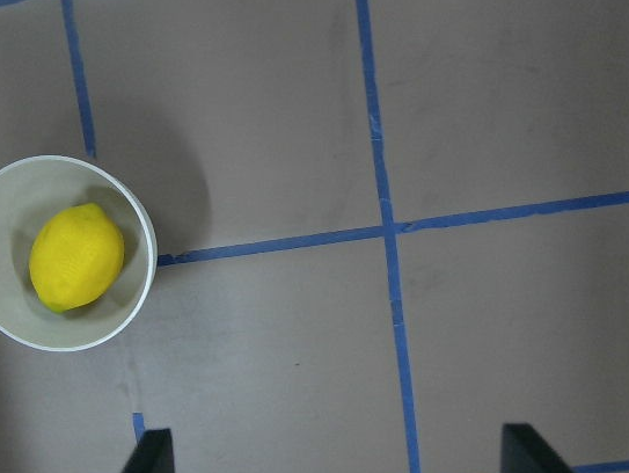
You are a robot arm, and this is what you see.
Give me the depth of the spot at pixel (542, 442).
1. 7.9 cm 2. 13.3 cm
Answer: 2
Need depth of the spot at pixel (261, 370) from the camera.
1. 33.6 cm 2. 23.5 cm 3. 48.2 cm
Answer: 3
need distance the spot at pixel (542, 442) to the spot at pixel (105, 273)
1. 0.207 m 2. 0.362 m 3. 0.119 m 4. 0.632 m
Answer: 2
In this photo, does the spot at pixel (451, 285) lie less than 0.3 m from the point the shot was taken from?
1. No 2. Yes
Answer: 1
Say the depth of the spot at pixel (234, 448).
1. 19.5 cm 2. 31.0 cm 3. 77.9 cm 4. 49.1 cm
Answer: 4
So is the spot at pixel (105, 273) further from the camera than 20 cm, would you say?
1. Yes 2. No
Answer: 1
